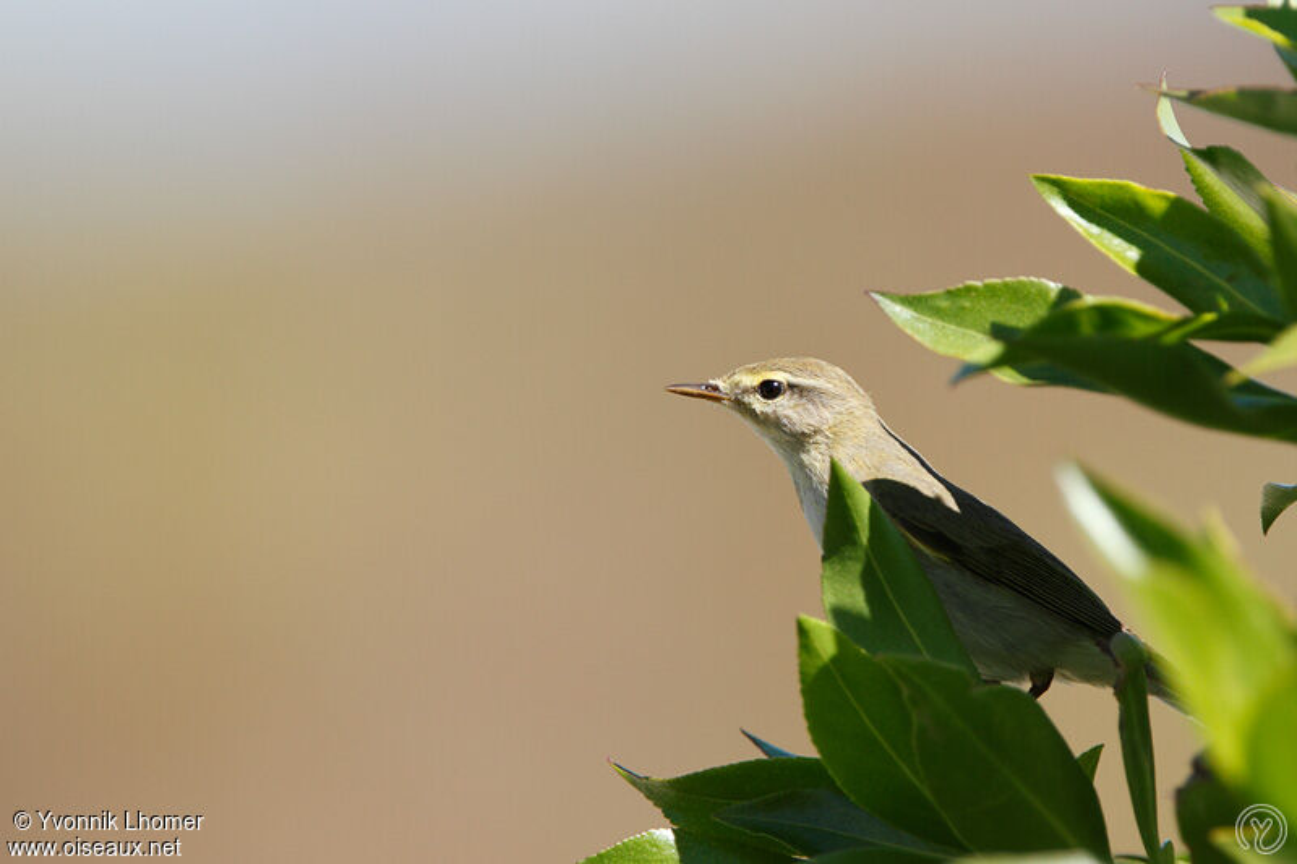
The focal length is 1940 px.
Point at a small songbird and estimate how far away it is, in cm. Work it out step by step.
Location: (934, 522)
Endpoints: (740, 367), (1168, 697)
Span in pixels = √((1168 - 740)² + (697 - 367)²) = 540 px
True span ≈ 8.7 cm
Distance from the camera = focal length × true span / span in pixels = 1940 × 8.7 / 540 = 31.3 cm
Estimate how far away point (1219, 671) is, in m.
0.152
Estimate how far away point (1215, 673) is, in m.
0.152
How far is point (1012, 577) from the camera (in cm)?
30.7
